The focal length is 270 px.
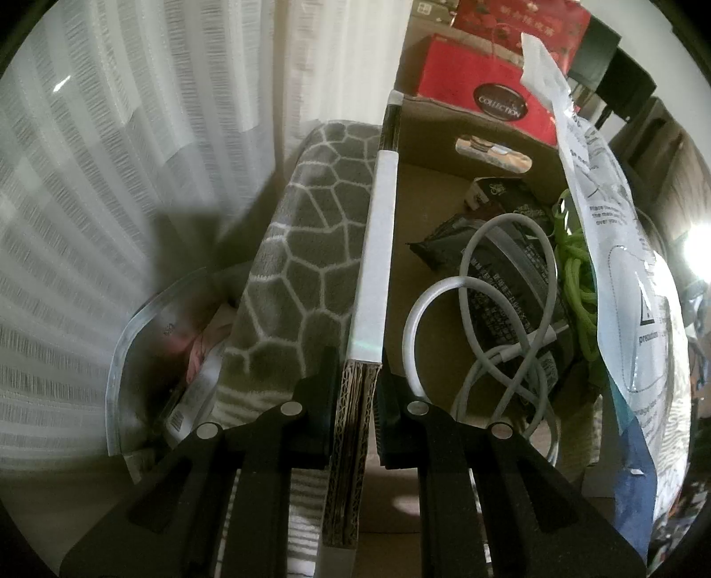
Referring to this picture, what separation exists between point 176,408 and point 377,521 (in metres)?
0.387

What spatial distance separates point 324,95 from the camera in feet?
0.691

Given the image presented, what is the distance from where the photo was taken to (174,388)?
13.80 inches

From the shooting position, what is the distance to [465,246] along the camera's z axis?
0.434 feet

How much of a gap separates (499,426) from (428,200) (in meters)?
0.156

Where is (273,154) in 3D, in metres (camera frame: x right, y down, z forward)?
(-0.088, -0.144, 0.265)

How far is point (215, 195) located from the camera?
28.1 cm

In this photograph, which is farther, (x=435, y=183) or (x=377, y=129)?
(x=377, y=129)

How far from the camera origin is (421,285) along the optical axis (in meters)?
0.154

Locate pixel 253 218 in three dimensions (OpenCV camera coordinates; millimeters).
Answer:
(-128, -88, 328)

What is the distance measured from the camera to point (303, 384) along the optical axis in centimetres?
9.0

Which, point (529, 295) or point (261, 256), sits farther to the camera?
point (261, 256)

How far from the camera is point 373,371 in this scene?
76mm

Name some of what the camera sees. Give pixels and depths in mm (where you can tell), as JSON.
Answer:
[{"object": "cardboard box", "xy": [371, 249], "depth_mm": 88}, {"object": "coiled white cable", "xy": [502, 320]}, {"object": "clear plastic container", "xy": [147, 356]}, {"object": "black foil pouch", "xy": [493, 267], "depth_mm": 124}]

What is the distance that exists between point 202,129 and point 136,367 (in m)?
0.307

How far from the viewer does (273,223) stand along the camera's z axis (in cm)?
16.7

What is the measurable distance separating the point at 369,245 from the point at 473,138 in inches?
5.96

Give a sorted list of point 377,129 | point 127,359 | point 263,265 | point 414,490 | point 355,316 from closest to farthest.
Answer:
point 355,316, point 414,490, point 263,265, point 377,129, point 127,359
